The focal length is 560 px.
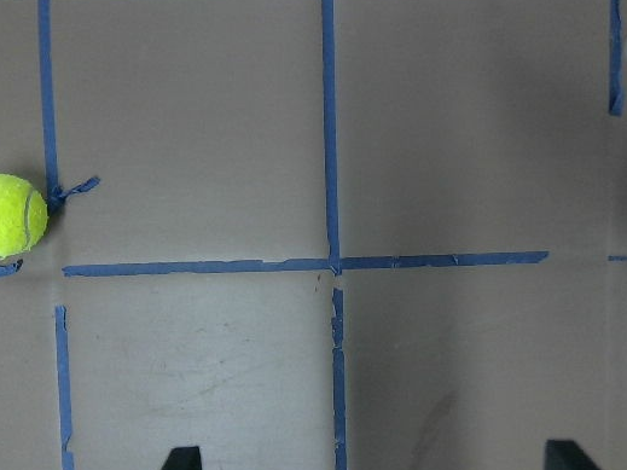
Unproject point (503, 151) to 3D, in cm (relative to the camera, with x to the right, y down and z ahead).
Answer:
(16.3, -7.2, 47.9)

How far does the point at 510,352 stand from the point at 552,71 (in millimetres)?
244

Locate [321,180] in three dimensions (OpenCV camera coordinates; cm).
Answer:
(0.7, -4.7, 48.3)

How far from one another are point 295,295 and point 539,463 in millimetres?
263

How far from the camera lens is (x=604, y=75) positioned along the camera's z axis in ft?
1.560

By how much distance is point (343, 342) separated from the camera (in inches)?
19.12

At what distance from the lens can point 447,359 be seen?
48.4cm

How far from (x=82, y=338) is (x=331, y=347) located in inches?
8.56

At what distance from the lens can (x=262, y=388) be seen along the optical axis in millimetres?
488

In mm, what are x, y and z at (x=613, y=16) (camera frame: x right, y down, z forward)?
(255, -186, 474)

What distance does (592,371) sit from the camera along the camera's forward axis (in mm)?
481

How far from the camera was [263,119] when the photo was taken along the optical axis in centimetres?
48.3

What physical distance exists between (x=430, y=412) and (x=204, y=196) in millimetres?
273

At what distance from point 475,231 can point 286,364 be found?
0.659ft

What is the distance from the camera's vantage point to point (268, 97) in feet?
1.582

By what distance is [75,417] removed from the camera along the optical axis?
19.38 inches

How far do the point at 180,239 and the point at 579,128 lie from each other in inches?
14.02

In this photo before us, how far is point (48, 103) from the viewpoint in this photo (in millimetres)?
486
